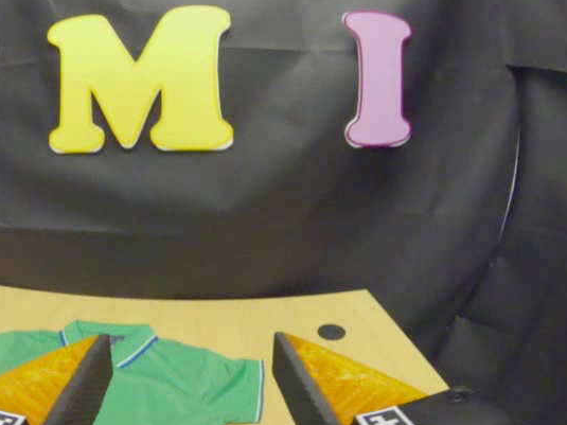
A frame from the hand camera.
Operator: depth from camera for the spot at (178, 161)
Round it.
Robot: Approximately 0.59 m.
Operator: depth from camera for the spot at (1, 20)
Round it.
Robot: Approximately 0.40 m.
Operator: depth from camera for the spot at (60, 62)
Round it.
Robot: Approximately 0.48 m.
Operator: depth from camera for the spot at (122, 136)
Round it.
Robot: Approximately 0.55 m.
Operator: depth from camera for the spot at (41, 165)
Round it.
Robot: Approximately 0.52 m.
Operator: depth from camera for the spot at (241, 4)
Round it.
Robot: Approximately 0.54 m.
